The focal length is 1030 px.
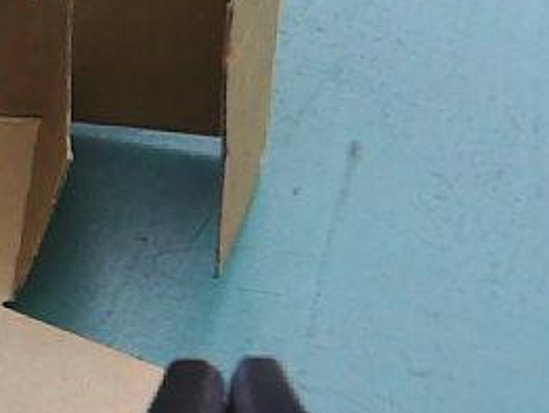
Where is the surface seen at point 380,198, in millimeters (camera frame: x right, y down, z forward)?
(48, -4, 472)

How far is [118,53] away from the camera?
412 mm

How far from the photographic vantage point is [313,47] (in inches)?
20.40

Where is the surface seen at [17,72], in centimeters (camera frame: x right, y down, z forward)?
(-10.6, -5.5, 41.9)

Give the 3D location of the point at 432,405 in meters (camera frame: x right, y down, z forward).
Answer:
(0.062, 0.078, 0.419)

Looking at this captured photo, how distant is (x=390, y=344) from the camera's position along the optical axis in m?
0.43

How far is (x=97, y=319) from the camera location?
1.377 ft

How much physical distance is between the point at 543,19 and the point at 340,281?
201mm

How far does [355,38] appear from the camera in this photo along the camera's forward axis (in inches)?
20.68

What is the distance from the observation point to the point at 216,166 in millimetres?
470

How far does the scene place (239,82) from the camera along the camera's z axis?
356 millimetres

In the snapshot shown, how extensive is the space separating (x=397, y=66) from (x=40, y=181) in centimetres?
19.7

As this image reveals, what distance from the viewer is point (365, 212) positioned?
0.47 m

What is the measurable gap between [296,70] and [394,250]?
10.9 cm

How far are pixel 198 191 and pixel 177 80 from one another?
5.8cm

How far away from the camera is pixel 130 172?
1.515ft

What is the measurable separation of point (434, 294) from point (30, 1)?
0.21 meters

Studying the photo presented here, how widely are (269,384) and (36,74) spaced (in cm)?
33.2
